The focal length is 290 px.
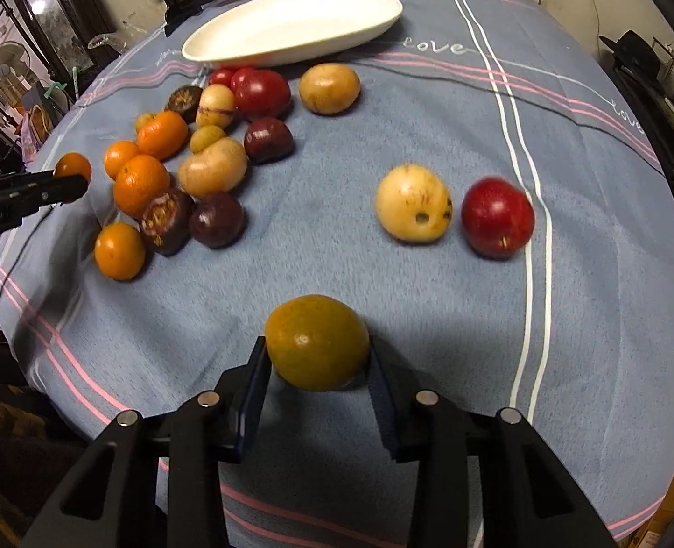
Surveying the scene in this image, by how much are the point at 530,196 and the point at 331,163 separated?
12.6cm

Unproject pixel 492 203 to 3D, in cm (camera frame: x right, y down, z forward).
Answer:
(7.2, -3.2, 11.5)

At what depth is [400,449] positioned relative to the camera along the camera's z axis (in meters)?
0.062

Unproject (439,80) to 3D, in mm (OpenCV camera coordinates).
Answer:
(88, -159, 187)

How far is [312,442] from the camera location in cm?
11.5

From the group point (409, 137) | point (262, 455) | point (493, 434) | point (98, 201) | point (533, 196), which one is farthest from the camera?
point (98, 201)

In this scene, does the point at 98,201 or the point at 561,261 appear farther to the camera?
the point at 98,201

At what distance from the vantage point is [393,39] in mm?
220

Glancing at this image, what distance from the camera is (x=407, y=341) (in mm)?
128

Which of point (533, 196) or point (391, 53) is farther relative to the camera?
point (391, 53)

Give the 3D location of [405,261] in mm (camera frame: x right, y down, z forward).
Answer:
(34, -6, 141)

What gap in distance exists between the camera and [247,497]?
105 millimetres

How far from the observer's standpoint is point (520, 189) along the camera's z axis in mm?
145

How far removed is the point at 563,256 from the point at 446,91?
150 millimetres

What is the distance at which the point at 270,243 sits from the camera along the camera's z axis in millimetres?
152

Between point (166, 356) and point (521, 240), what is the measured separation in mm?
193

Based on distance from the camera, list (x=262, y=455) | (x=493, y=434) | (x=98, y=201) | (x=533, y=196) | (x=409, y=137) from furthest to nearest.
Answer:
(x=98, y=201) > (x=409, y=137) > (x=533, y=196) > (x=262, y=455) > (x=493, y=434)

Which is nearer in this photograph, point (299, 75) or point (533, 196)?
point (533, 196)

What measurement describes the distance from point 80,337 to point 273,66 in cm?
28.4

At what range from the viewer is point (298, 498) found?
4.11 inches

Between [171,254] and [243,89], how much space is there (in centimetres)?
12.7

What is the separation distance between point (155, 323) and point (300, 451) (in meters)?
0.108

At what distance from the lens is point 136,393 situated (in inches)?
4.97
